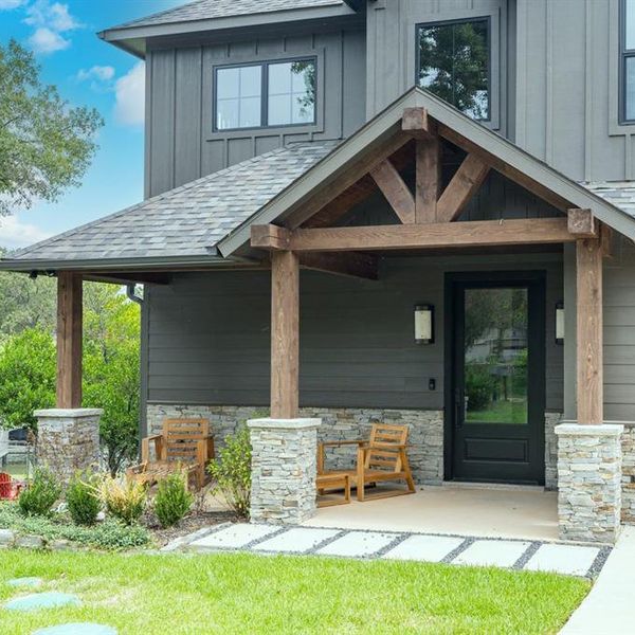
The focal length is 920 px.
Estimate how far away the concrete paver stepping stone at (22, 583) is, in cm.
630.7
